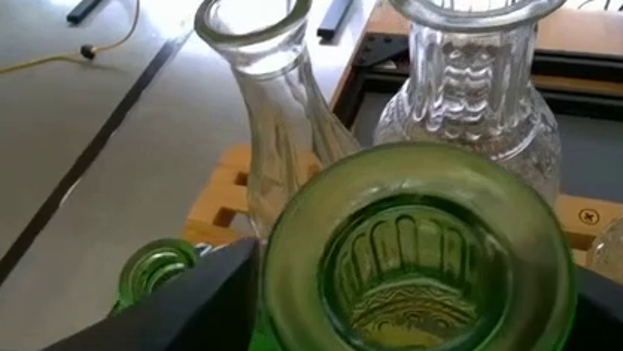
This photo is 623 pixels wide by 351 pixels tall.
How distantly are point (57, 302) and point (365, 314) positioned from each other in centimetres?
164.0

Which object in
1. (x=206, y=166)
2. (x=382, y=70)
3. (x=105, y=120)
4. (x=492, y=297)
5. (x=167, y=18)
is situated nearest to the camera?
(x=492, y=297)

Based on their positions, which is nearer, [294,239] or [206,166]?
[294,239]

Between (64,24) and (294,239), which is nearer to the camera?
(294,239)

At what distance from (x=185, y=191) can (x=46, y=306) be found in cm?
53.2

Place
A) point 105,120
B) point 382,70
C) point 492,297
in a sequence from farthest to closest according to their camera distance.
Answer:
point 105,120
point 382,70
point 492,297

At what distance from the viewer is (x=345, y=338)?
7.3 centimetres

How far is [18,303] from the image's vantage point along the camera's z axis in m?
1.510

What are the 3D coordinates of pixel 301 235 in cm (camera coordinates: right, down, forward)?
(-0.2, 1.0, 8.2)

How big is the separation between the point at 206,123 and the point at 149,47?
0.637 m

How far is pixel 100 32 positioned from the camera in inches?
93.52

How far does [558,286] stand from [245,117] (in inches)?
70.31

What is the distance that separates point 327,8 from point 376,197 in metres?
2.160

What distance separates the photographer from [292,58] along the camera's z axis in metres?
0.145

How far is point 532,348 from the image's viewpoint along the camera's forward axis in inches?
2.63

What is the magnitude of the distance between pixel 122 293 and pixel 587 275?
12.9 centimetres

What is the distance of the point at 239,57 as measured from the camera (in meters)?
0.140

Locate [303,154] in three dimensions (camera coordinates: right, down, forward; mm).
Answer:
(-3, -8, 174)

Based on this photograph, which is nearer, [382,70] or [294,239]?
[294,239]

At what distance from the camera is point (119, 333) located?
63mm

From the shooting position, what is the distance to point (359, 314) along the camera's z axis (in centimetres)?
8.7

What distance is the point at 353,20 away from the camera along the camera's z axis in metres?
2.023

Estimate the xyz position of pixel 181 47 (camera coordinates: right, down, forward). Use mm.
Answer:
(-579, -572, 2170)
